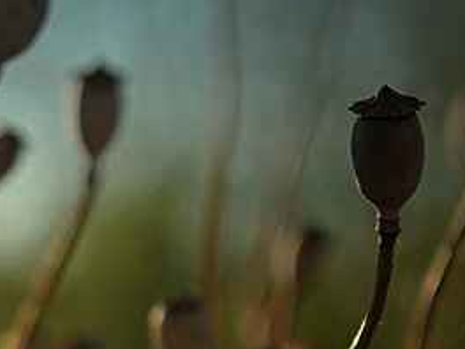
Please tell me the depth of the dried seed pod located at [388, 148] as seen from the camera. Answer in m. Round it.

~0.23 m

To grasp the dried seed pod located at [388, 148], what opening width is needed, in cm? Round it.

~1 cm

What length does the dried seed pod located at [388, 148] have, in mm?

~17 mm

